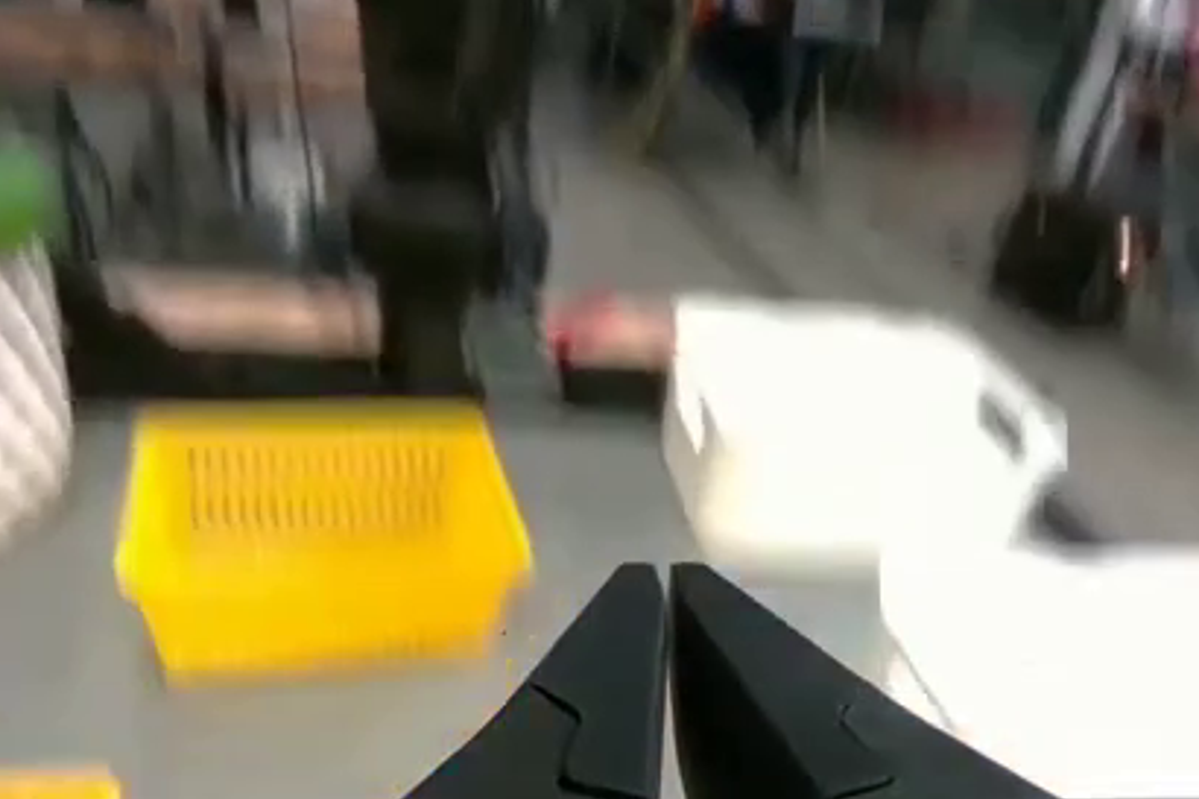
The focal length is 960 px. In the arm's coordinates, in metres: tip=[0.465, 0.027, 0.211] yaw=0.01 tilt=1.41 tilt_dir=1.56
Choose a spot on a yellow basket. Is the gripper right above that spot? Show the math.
Yellow basket: pixel (323, 531)
Spot straight below the gripper: below the image
Gap right in the image ≈ -0.109 m
Gap up in the image ≈ 0.288 m
Image right, in the arm's axes = (cos(yaw), sin(yaw)) = (cos(0.01), sin(0.01)) = (1.000, 0.010)
Image up, in the arm's axes = (-sin(yaw), cos(yaw)) = (-0.010, 1.000)
Move = gap right · image right + gap up · image up = -0.109 · (1.000, 0.010) + 0.288 · (-0.010, 1.000) = (-0.112, 0.287) m
New position = tip + move = (0.465, 0.027) + (-0.112, 0.287) = (0.353, 0.314) m
Distance to move = √((-0.112)² + 0.287²) = 0.308 m
Lined up (within 0.02 m)? 0.308 ≥ 0.02, so no
